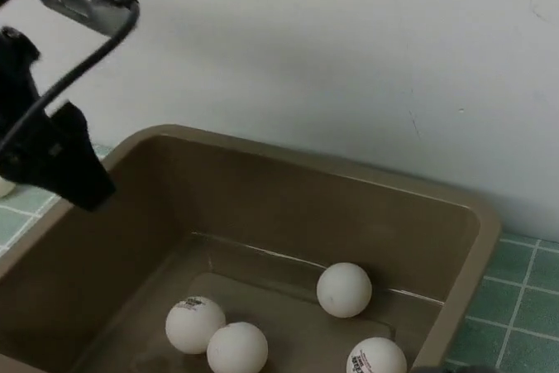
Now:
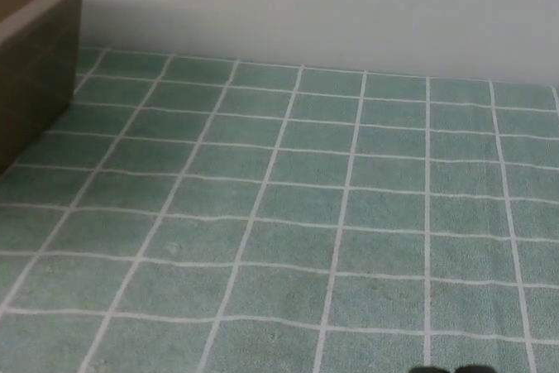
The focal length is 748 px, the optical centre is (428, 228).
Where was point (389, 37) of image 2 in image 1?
out of view
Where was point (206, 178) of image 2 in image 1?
out of view
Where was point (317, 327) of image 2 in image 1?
out of view
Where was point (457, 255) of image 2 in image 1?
out of view
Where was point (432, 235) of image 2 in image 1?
out of view
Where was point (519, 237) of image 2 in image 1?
out of view
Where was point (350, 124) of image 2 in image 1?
out of view
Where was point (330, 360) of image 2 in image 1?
out of view
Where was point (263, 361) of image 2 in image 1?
out of view
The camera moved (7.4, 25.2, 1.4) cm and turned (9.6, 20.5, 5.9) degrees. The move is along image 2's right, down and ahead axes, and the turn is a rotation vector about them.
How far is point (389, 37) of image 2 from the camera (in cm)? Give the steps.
Match in image 1: out of view, so can't triangulate
Depth by eye ≈ 58.1 cm
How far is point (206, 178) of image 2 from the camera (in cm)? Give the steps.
Match in image 1: out of view, so can't triangulate
Depth by eye ≈ 44.6 cm
